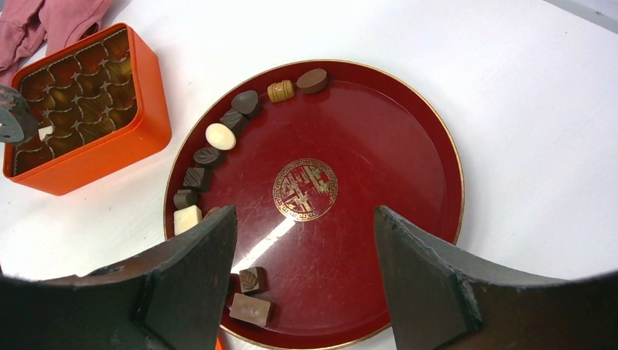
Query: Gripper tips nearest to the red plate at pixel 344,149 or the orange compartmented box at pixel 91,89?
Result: The red plate is the nearer one.
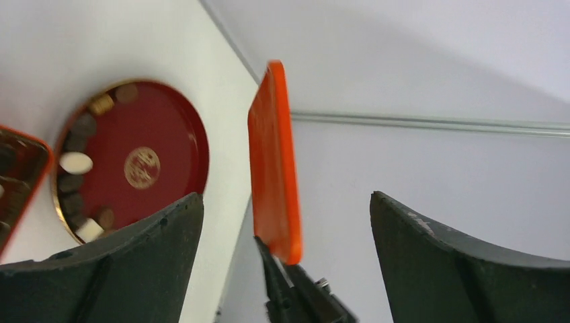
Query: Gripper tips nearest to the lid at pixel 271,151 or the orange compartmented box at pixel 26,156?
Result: The lid is the nearer one.
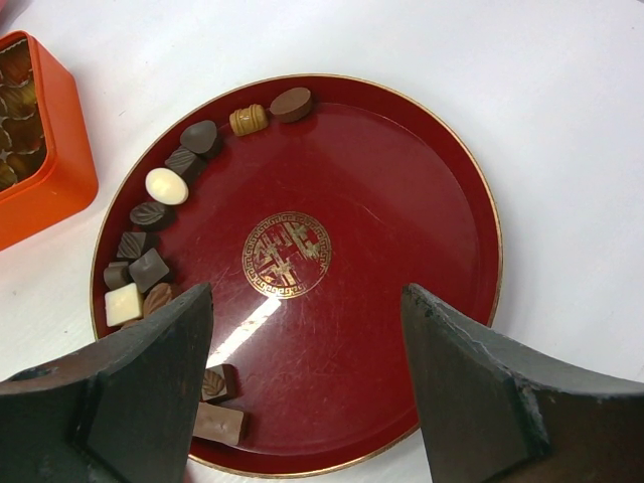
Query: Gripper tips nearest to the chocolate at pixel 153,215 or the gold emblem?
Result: The gold emblem is the nearer one.
